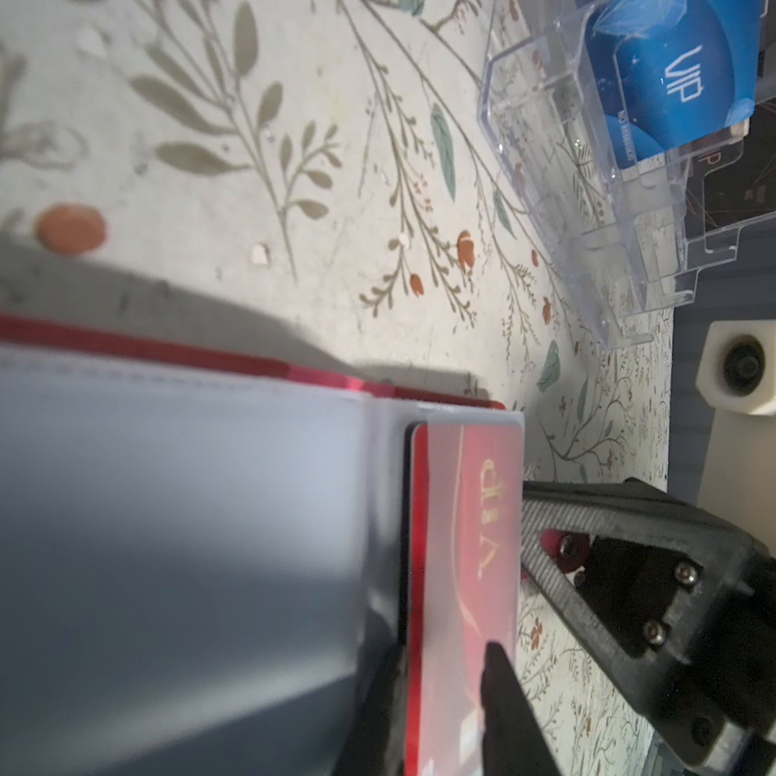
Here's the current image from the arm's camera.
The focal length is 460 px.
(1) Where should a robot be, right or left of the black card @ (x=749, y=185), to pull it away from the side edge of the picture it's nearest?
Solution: left
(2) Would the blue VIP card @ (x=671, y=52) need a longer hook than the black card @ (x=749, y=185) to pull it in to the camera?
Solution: no
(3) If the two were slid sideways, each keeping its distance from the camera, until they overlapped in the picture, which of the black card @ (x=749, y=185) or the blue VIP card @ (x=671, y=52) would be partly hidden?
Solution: the black card
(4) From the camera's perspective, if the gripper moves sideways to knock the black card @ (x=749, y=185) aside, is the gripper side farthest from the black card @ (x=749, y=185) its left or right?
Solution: left
